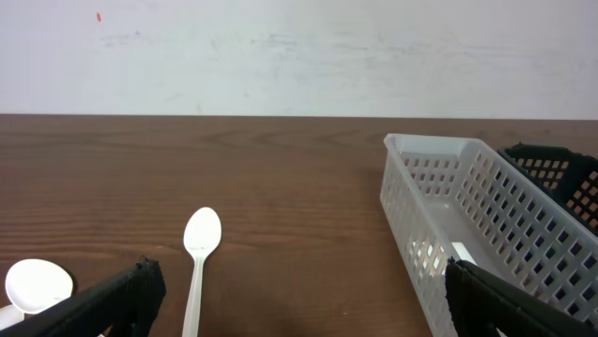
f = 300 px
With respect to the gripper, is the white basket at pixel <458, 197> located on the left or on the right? right
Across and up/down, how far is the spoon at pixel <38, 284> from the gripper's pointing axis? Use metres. left by 0.222 m, down by 0.127 m
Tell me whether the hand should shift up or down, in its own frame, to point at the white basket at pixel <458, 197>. down
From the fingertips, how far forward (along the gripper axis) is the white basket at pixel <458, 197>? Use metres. approximately 0.274 m
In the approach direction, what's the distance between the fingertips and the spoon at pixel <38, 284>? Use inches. approximately 4.5 in
